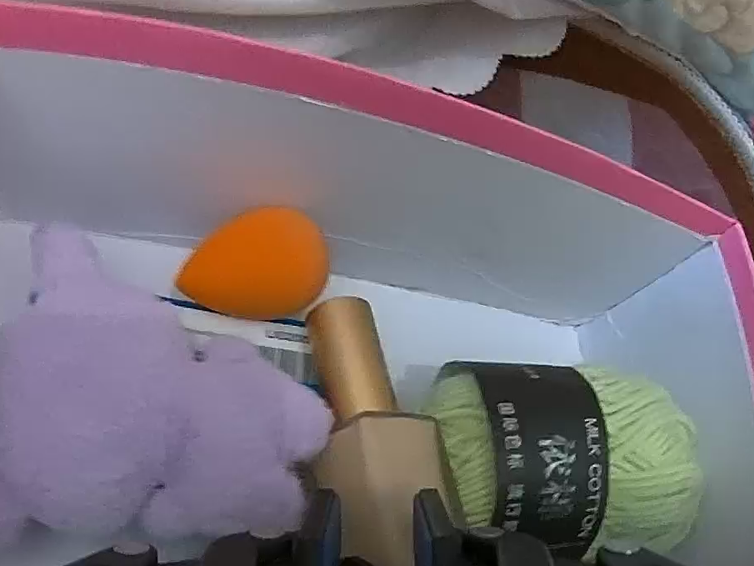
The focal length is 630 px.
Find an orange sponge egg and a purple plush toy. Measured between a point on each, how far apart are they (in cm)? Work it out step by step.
Orange sponge egg: at (253, 268), depth ≈ 19.7 cm
Purple plush toy: at (116, 423), depth ≈ 15.4 cm
Offset in the image plane ≈ 5.5 cm
Depth offset = 19.7 - 15.4 = 4.3 cm
Total distance = sqrt(offset in the image plane^2 + depth offset^2) = sqrt(5.5^2 + 4.3^2) = 7.0 cm
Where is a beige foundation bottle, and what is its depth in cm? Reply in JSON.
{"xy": [374, 456], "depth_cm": 17.0}
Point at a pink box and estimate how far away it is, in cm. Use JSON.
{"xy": [282, 68], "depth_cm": 15.4}
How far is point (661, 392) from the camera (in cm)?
21.5
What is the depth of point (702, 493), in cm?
20.9
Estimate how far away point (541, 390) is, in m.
0.192
